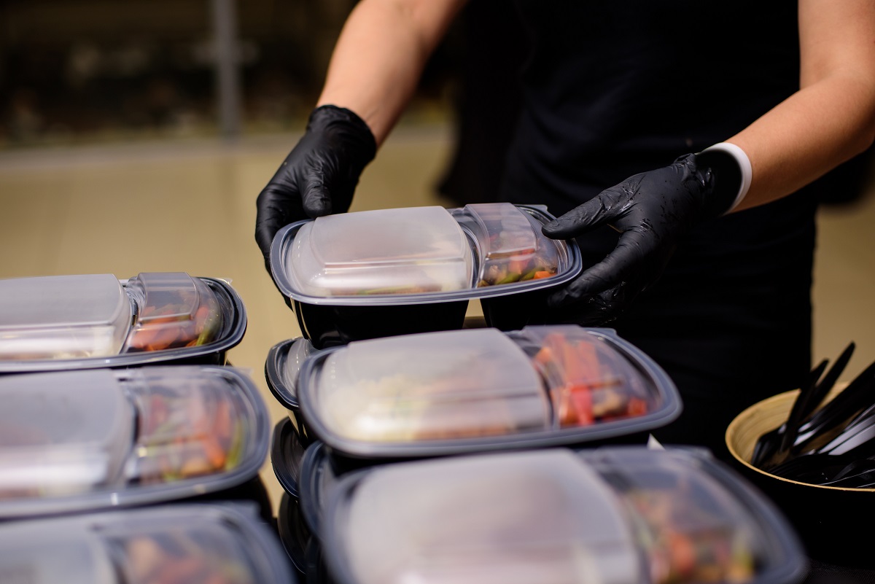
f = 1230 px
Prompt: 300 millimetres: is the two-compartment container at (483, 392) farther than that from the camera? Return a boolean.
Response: True

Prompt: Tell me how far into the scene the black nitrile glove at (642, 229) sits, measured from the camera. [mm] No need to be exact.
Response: 908 millimetres.

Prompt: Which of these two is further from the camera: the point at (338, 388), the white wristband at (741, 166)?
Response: The white wristband at (741, 166).

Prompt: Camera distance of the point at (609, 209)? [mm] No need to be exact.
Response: 925 millimetres.

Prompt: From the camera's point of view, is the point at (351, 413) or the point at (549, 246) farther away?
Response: The point at (549, 246).

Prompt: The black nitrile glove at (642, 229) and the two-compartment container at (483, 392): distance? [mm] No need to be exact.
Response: 250 millimetres.

